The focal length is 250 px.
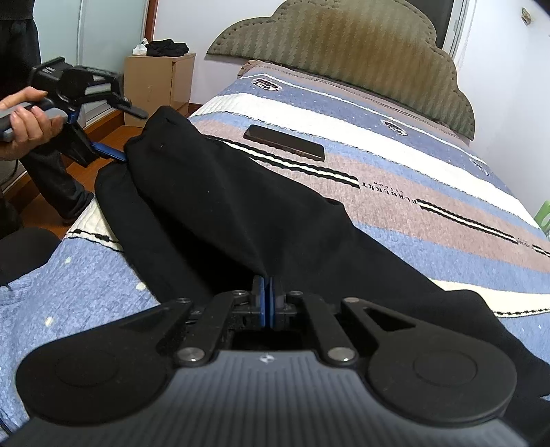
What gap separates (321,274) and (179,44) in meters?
1.76

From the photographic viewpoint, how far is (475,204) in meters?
0.55

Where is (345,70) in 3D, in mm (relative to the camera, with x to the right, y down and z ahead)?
(562, -1023, 1509)

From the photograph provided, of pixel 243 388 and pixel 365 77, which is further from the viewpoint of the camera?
pixel 365 77

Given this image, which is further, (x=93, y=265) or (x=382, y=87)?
(x=382, y=87)

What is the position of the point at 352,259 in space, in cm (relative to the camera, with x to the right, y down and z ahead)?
(8.4, 4.0, 23.6)

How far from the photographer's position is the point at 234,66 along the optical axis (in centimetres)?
161.1

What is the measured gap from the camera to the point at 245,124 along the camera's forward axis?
20.91 inches

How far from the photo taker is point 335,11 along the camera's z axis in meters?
1.25

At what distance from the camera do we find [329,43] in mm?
1403

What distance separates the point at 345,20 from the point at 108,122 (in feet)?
5.60

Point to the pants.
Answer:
(220, 192)

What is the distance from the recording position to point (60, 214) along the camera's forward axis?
760 millimetres

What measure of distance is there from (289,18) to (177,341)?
73.29 inches

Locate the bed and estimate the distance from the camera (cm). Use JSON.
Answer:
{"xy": [395, 192], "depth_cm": 45.1}

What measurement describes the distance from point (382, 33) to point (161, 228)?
1.89 metres

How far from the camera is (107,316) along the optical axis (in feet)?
0.53

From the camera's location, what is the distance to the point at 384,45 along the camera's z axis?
1.34 meters

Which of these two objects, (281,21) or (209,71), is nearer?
(281,21)
